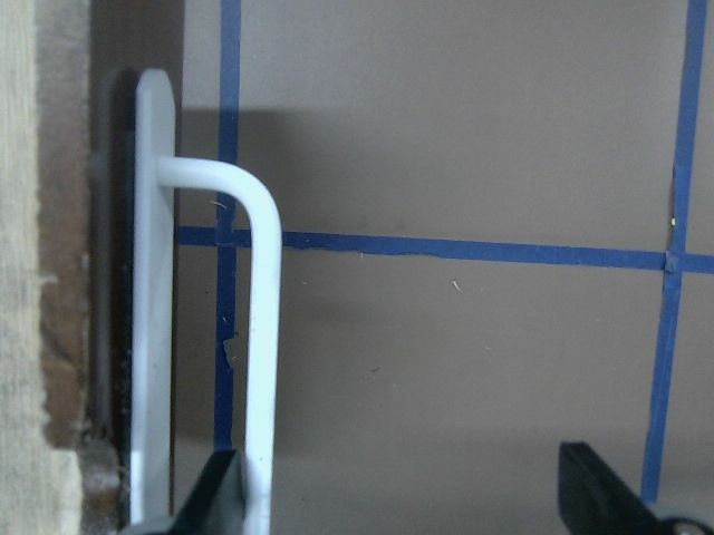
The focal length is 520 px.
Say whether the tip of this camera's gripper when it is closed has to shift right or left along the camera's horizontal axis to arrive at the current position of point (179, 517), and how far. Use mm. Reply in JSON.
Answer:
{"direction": "left", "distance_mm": 51}

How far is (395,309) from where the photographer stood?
0.905 feet

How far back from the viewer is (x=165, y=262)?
131 millimetres

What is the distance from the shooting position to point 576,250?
274 mm

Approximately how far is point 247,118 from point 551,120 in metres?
0.157

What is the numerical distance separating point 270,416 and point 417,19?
0.212 meters

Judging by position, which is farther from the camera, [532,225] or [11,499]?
[532,225]

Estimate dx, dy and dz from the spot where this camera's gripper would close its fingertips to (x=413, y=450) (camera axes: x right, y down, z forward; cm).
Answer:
(1.8, 4.2, 12.3)

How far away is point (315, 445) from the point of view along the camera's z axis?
283 millimetres

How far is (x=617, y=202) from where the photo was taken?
0.271m

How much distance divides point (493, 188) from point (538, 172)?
25mm

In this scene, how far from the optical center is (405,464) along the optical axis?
28.4cm

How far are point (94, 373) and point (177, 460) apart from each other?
19.9 cm

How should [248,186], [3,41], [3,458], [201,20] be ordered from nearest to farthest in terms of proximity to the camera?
[3,41] < [248,186] < [3,458] < [201,20]

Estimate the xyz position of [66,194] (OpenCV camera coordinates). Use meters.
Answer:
(-0.057, -0.015, 0.101)

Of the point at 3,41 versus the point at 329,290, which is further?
the point at 329,290

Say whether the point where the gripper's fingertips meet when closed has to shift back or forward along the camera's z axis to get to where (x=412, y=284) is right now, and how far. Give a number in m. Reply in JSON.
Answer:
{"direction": "forward", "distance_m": 0.114}

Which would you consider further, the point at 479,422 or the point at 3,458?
the point at 479,422

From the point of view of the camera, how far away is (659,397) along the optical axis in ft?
0.926

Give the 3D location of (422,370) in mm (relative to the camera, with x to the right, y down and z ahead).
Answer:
(34, 55, 279)

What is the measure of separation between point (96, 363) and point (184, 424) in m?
0.189

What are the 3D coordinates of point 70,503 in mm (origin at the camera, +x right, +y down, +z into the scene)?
(-66, 53, 118)

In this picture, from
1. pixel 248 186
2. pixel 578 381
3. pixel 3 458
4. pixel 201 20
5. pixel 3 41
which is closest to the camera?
pixel 3 41

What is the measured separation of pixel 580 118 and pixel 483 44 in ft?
0.207

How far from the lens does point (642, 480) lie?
287 millimetres

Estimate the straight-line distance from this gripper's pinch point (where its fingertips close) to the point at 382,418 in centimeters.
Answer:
12.4

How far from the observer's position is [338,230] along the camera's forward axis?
272mm
